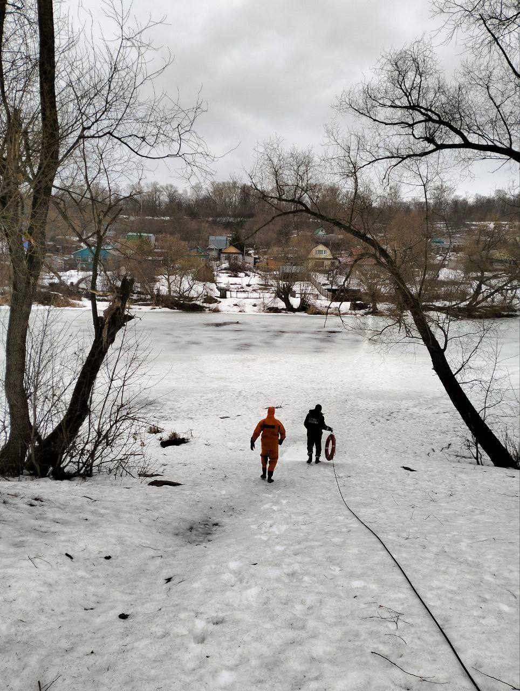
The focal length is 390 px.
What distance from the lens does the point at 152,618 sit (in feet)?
10.7

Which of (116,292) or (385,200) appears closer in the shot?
(116,292)

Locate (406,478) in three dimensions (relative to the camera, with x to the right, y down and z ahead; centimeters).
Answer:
(318, 287, 852)

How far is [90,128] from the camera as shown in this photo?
5426 mm

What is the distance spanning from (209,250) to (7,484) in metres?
74.5

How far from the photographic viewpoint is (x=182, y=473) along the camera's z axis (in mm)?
8391

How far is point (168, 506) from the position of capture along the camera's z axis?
19.7 ft

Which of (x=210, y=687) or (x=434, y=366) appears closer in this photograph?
(x=210, y=687)

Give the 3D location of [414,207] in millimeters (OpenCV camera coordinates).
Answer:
(3910, -3487, 9938)

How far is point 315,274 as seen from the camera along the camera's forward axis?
167 ft

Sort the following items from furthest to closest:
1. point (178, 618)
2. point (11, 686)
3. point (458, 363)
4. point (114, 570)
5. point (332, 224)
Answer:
point (458, 363) > point (332, 224) > point (114, 570) > point (178, 618) > point (11, 686)

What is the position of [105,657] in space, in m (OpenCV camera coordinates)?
(-1.10, 2.23, 2.81)

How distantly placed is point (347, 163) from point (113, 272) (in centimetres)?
547

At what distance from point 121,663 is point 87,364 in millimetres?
5445

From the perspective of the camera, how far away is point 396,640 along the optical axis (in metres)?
3.15

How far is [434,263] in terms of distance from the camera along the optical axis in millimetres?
12289

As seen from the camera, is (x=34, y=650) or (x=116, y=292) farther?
(x=116, y=292)

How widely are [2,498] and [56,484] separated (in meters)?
1.70

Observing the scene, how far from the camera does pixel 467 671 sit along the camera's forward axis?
2816 mm

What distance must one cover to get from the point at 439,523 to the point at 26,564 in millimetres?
5330

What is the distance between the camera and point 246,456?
32.3 feet

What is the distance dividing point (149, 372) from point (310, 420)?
1168cm

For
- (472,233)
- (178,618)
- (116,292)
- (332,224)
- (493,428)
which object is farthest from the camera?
(472,233)
